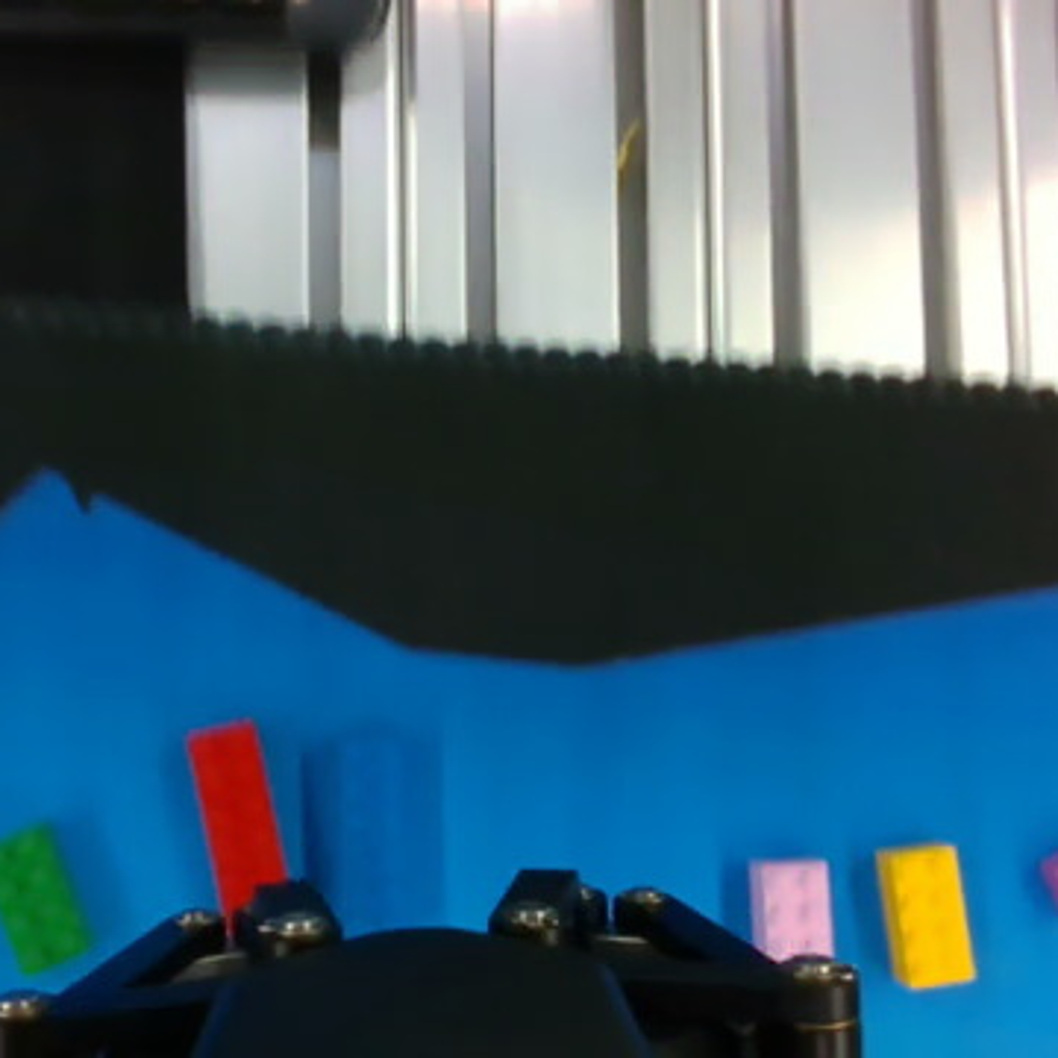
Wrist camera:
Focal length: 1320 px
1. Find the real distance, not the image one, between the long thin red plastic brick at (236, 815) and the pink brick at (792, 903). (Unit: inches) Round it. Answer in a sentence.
The direct distance between the long thin red plastic brick at (236, 815) and the pink brick at (792, 903) works out to 5 in.
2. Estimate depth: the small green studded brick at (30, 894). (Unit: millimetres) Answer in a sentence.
The small green studded brick at (30, 894) lies at roughly 307 mm from the camera.
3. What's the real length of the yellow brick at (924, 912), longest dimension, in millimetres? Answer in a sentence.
Tip to tip, the yellow brick at (924, 912) measures about 33 mm.
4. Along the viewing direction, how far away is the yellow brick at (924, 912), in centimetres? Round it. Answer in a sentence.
Measured from the camera, the yellow brick at (924, 912) is 33 cm away.
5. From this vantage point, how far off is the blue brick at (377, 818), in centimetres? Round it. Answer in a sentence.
Along the camera's viewing axis, the blue brick at (377, 818) is 32 cm out.
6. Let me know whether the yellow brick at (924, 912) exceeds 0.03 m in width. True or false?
False
